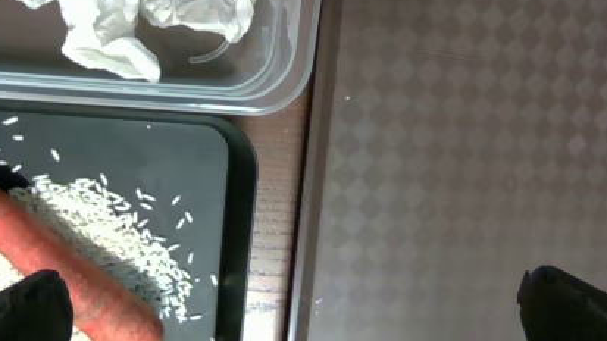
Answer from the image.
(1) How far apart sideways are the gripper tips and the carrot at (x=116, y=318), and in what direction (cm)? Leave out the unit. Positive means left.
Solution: +8.2
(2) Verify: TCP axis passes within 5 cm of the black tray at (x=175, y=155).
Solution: No.
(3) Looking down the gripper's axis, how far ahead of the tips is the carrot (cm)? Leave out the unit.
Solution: 9.1
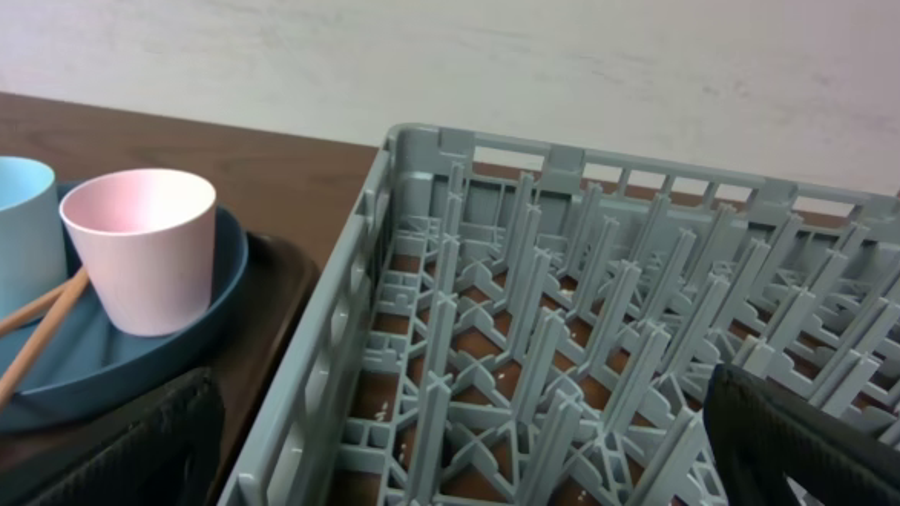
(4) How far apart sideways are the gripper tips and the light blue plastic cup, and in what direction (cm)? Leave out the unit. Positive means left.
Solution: +23.2
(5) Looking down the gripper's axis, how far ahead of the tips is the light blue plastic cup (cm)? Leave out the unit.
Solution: 16.0
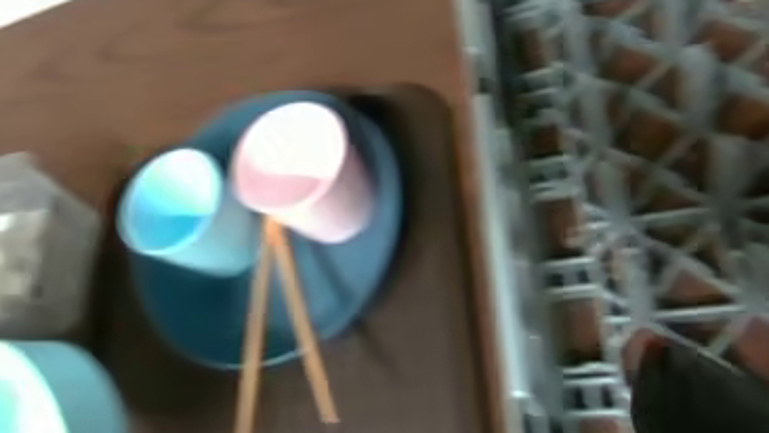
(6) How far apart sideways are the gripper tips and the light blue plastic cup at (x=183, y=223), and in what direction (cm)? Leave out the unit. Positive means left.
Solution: +7.6
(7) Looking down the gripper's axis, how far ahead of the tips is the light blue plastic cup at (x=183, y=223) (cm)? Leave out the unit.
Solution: 34.5
